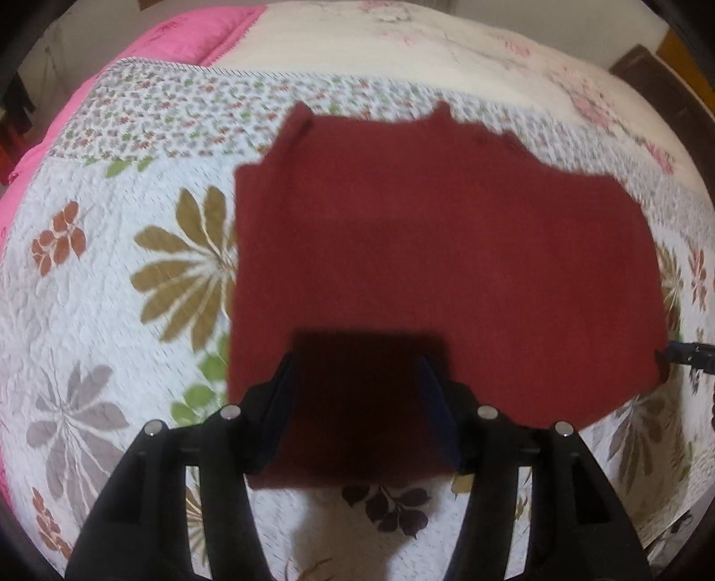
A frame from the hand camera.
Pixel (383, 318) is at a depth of 17.5 centimeters.
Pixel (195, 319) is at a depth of 16.6 centimeters.
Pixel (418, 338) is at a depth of 17.3 centimeters.
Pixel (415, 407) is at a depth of 15.9 centimeters.
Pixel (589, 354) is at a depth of 18.0 centimeters.
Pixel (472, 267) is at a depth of 19.3 centimeters.
